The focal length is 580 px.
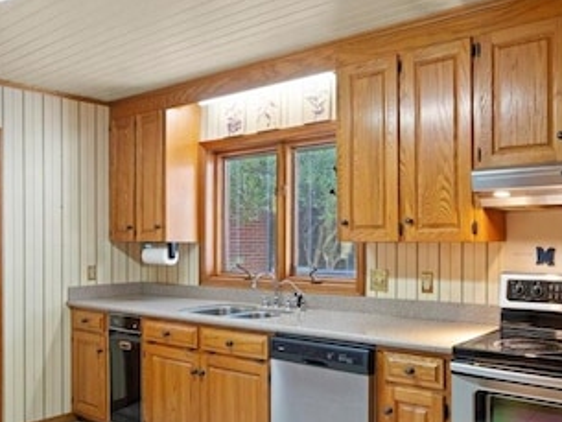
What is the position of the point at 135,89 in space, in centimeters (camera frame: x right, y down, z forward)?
(-101, -85, 421)

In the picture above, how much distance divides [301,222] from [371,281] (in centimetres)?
73

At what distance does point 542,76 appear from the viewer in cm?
232

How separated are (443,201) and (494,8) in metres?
0.87

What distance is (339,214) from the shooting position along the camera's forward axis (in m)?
3.03

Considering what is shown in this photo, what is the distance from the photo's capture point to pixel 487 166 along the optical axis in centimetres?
246

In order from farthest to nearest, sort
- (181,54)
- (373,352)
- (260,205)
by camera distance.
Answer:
1. (260,205)
2. (181,54)
3. (373,352)

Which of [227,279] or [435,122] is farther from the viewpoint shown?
[227,279]

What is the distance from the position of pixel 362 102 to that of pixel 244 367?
1.51m

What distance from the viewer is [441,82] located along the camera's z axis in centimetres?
264

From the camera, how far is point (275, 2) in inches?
104

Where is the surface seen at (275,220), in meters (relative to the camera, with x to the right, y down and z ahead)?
(-0.03, 0.06, 3.86)

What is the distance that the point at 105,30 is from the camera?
303cm

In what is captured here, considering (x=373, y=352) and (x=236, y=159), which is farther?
(x=236, y=159)

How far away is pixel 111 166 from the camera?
4.55 metres

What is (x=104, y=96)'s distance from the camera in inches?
174

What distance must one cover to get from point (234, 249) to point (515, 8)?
250cm

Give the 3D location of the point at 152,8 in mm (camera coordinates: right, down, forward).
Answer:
(-576, -920, 2734)

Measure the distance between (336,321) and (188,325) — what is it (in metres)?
0.89

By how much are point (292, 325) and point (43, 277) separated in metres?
2.11

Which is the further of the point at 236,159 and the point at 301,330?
the point at 236,159

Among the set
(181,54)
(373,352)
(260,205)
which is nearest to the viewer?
(373,352)

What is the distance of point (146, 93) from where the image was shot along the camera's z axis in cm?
427
